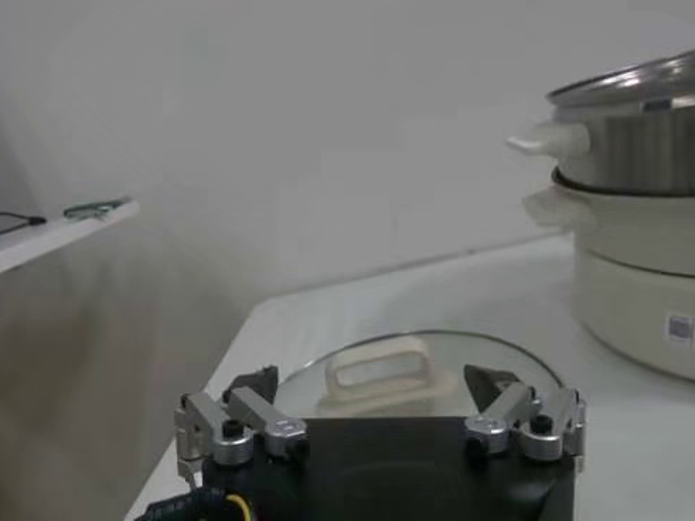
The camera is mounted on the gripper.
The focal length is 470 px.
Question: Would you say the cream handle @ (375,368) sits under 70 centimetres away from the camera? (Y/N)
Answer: Y

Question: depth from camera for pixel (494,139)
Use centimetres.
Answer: approximately 66.8 centimetres

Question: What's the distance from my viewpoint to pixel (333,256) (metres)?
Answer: approximately 0.738 metres

